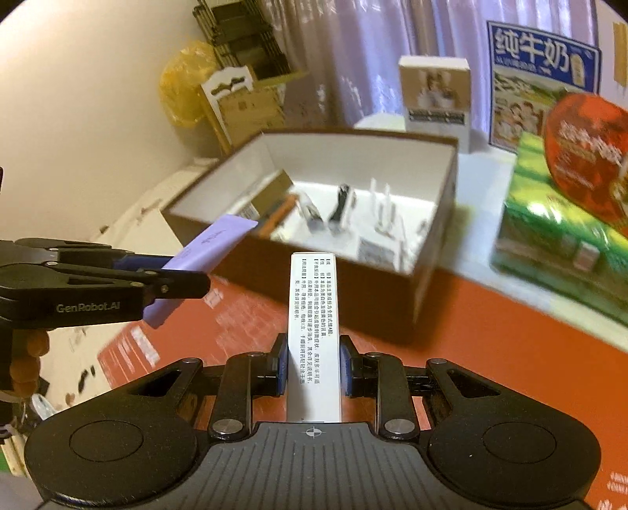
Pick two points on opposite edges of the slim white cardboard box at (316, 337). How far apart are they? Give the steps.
Real size ≈ 2.3 cm
Edges: (288, 337), (338, 337)
Size in pixels = 338 - 288 = 50 px
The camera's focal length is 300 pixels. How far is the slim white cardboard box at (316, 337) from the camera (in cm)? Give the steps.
Distance from the camera = focal length * real size / size in pixels = 300 * 2.3 / 50 = 13.8 cm
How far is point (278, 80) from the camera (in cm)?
117.6
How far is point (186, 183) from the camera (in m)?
1.381
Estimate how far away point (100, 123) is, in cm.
106.6
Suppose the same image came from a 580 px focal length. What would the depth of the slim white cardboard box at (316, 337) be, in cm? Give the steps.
Distance from the camera = focal length * real size / size in pixels = 580 * 2.3 / 50 = 26.7 cm
